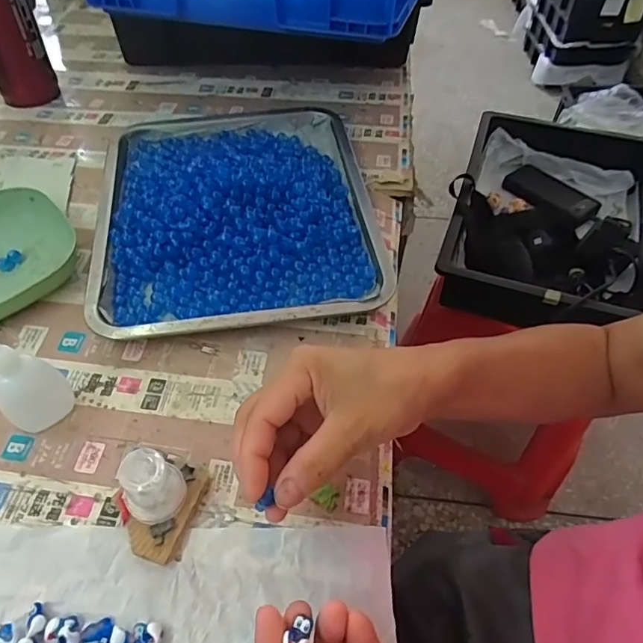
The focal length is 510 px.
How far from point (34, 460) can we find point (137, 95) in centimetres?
51.9

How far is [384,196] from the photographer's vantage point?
0.544 meters

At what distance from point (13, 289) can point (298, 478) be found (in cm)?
34.5

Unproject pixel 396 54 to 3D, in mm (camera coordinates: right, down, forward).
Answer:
(100, -363, 713)

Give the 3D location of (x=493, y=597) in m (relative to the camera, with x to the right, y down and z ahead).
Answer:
(0.128, 0.208, 0.386)

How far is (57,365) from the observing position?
399mm

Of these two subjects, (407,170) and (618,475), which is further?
(618,475)

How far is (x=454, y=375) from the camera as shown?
1.010 ft

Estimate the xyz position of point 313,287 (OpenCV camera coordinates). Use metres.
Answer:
(-0.008, -0.029, 0.441)

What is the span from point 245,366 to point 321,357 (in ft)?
0.429

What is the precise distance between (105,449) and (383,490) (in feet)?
0.658

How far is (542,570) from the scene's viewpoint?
0.388 metres

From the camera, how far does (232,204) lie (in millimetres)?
473

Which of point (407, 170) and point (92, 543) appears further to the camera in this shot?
point (407, 170)

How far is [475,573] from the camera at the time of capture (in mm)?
399

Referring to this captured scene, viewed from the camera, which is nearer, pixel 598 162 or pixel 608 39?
pixel 598 162

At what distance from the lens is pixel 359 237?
1.548 feet

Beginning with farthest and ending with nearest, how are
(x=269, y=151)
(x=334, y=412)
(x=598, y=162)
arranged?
(x=598, y=162)
(x=269, y=151)
(x=334, y=412)

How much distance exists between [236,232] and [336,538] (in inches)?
10.68

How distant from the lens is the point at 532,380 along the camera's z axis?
0.359 meters

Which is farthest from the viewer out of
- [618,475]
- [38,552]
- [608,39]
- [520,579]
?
[608,39]

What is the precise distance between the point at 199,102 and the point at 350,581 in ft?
1.973

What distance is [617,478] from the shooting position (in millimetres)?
1116
